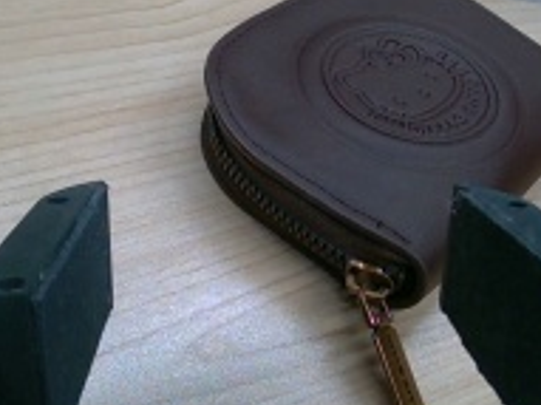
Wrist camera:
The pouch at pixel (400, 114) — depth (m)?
Roughly 0.163 m.

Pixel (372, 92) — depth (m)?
Roughly 0.167 m.

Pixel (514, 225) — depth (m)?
Roughly 0.087 m.

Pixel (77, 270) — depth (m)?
Roughly 0.082 m.

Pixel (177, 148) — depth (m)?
Roughly 0.176 m.

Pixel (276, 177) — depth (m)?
Roughly 0.145 m.

